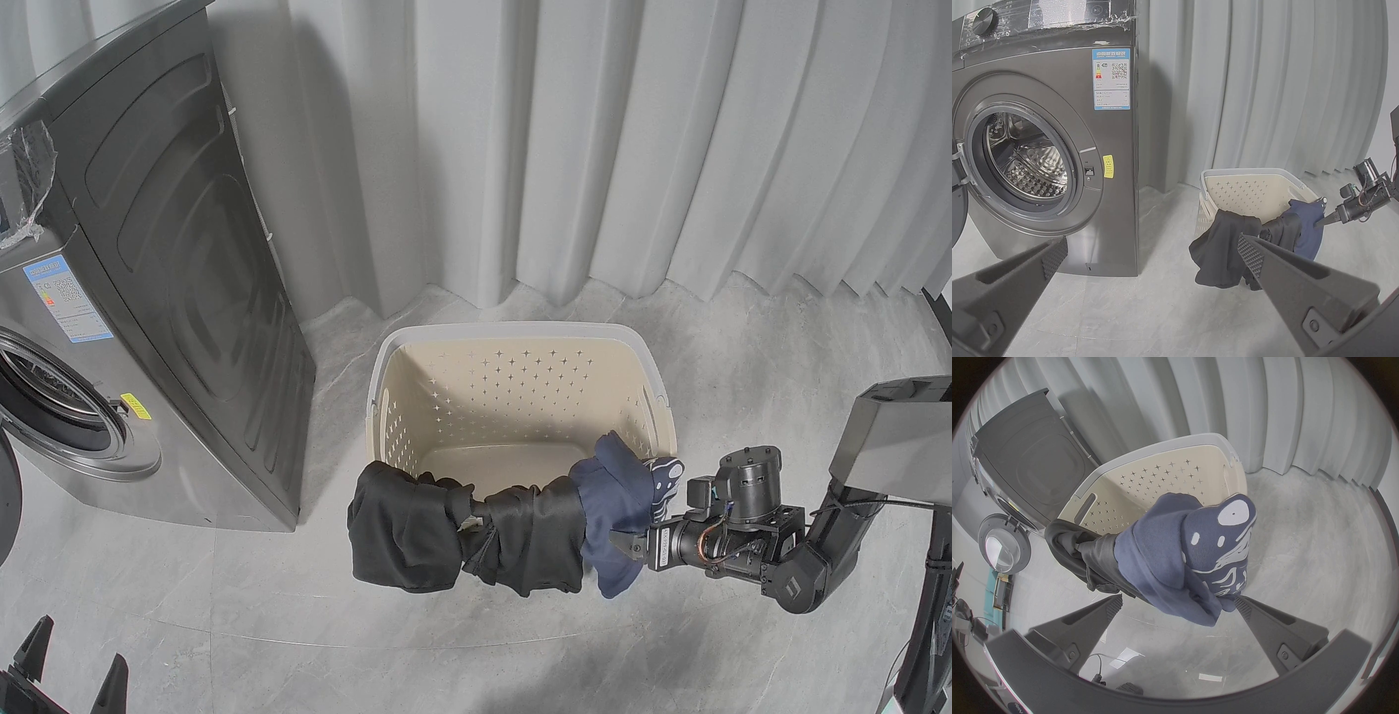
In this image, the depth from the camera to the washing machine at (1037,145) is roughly 24 inches.
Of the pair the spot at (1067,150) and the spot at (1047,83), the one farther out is the spot at (1067,150).
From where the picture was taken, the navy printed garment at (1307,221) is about 19 inches away.
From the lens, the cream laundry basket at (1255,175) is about 27 inches away.
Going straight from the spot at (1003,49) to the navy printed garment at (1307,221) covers 33 inches.
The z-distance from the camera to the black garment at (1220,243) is 17 inches.
